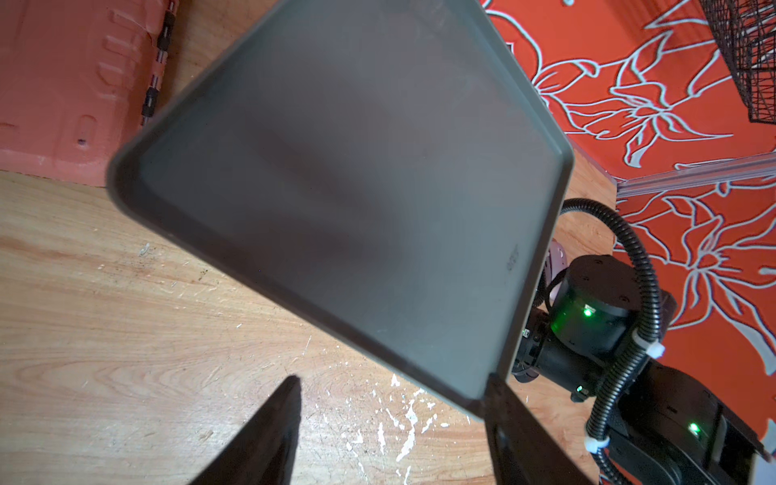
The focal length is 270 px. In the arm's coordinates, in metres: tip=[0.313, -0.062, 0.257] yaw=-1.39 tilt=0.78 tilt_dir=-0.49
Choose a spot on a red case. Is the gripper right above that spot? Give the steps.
Red case: pixel (82, 56)
Spot straight below the gripper: (276, 308)
Gap right in the image ~ -0.146 m
Gap up in the image ~ 0.179 m
Image right, in the arm's axes = (cos(yaw), sin(yaw)) = (cos(-1.39), sin(-1.39)) = (0.180, -0.984)
Image up, in the arm's axes = (-sin(yaw), cos(yaw)) = (0.984, 0.180)
Move = gap right * image right + gap up * image up = -0.146 * (0.180, -0.984) + 0.179 * (0.984, 0.180) = (0.150, 0.176) m
Target = tip + move = (0.313, -0.062) + (0.150, 0.176) = (0.463, 0.114) m
Length of the move = sqrt(0.150**2 + 0.176**2) = 0.231 m
Lined up (within 0.02 m)? 0.231 >= 0.02, so no
